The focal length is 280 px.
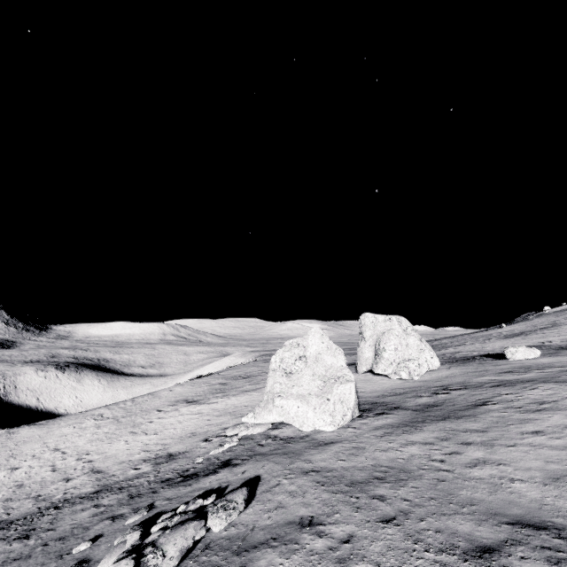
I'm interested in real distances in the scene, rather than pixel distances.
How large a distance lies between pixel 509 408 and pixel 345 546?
1120 cm

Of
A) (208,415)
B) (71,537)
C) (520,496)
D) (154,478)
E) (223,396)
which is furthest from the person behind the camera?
(223,396)

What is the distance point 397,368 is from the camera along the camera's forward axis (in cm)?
2488

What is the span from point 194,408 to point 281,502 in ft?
79.8

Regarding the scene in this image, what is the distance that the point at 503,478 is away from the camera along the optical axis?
8.87 meters

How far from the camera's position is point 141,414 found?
33656 mm

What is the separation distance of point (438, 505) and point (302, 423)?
8.69 metres

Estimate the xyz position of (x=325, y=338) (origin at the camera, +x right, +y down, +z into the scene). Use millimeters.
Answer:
(3180, 4184, 21422)

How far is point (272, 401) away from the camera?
57.5 ft

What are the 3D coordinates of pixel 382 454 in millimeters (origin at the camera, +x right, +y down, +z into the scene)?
(4130, 7129, 11852)

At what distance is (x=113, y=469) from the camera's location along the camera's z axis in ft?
65.2

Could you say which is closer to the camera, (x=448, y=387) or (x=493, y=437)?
(x=493, y=437)

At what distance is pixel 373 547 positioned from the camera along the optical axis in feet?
22.8

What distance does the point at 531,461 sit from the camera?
9.38 meters

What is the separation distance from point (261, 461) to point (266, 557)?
21.4ft

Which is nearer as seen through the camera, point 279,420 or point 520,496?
point 520,496

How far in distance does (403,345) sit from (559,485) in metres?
17.6

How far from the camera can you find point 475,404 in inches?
594

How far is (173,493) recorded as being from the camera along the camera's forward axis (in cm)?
1329

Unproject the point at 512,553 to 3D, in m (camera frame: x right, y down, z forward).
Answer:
(5.01, 5.90, 6.20)

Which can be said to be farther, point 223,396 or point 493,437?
point 223,396

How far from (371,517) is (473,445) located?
5880 mm

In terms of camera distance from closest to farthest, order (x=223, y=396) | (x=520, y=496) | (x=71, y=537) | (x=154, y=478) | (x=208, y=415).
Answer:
(x=520, y=496) < (x=71, y=537) < (x=154, y=478) < (x=208, y=415) < (x=223, y=396)
